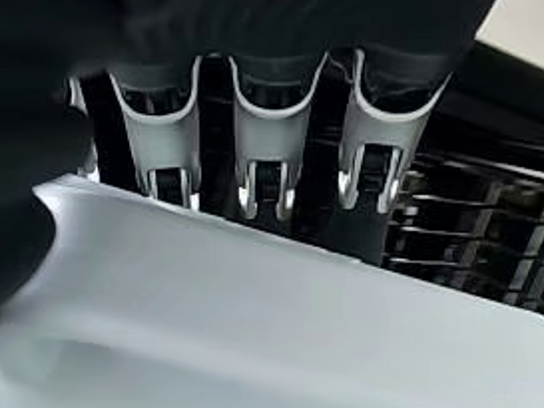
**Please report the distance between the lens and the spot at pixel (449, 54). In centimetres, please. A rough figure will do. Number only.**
10

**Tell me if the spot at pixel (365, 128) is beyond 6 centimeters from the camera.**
yep

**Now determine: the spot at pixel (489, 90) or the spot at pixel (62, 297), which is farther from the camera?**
spot at pixel (489, 90)

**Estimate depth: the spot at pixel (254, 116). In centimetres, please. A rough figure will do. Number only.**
14

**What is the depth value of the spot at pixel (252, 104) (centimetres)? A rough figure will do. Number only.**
14

